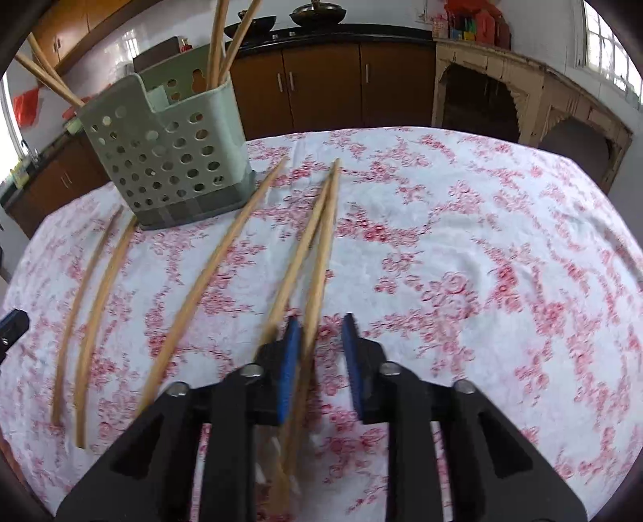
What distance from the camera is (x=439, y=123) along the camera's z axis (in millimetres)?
1095

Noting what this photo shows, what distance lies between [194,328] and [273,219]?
101 millimetres

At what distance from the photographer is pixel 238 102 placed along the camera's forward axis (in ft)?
3.474

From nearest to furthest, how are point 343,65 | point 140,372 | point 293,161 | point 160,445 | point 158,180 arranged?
point 160,445, point 140,372, point 158,180, point 293,161, point 343,65

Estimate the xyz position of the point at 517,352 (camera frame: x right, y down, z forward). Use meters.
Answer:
(0.117, 0.054, 0.105)

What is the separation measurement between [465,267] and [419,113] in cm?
138.7

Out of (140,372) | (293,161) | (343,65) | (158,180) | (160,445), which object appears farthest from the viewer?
(343,65)

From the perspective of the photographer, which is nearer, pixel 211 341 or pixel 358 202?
pixel 211 341

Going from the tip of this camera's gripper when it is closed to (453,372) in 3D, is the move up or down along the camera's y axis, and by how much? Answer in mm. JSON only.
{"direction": "down", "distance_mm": 22}

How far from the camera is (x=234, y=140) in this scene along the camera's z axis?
17.1cm

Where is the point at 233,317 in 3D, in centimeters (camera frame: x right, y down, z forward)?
(-5.2, 3.4, 13.9)

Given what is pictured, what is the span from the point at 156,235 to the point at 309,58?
1.201 metres

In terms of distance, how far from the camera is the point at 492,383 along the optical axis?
98mm

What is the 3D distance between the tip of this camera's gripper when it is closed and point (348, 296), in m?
0.025

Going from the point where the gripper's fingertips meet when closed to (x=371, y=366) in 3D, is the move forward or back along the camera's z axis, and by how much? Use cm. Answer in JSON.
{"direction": "back", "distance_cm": 4.8}

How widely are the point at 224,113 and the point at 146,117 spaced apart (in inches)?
2.30

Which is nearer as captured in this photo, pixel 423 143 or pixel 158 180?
pixel 158 180

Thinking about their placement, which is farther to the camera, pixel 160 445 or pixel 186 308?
pixel 186 308

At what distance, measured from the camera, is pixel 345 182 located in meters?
0.214

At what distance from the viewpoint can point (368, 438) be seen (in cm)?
9.2

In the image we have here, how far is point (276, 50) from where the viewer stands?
861 millimetres

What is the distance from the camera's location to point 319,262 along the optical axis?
156 mm

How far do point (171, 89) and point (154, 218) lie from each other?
12.1 centimetres

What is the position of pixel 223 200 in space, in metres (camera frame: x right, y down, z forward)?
(-0.083, -0.051, 0.195)

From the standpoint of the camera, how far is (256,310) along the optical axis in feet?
0.463

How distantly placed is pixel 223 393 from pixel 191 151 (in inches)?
6.49

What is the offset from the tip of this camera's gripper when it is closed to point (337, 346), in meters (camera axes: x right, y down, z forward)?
(0.007, 0.008, -0.006)
